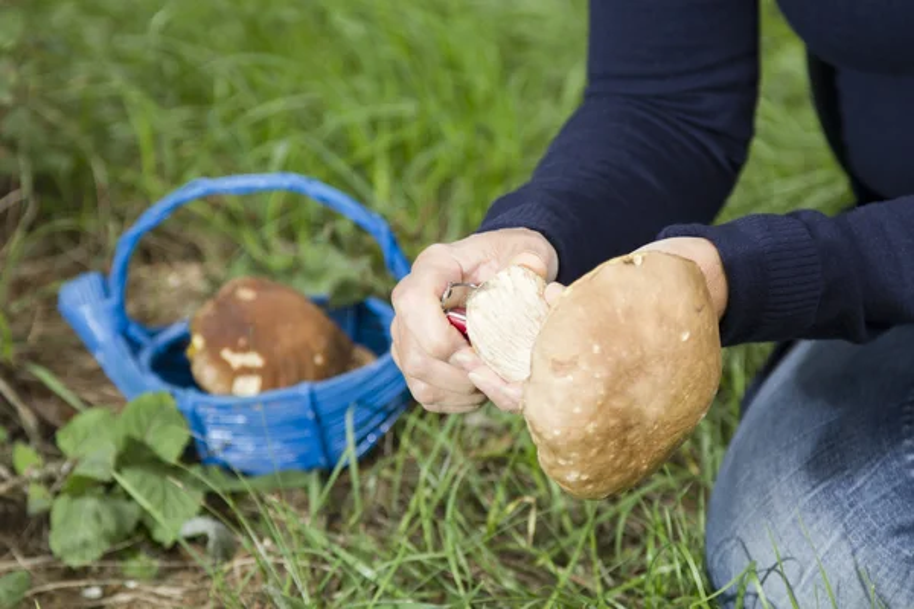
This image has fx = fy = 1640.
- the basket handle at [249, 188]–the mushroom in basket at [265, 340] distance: 0.13 meters.
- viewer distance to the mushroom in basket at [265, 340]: 1.32 meters.
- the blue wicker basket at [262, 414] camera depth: 1.28 meters.
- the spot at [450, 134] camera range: 1.64 meters.
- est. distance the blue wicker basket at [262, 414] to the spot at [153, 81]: 0.60 meters.
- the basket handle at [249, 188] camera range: 1.33 meters.
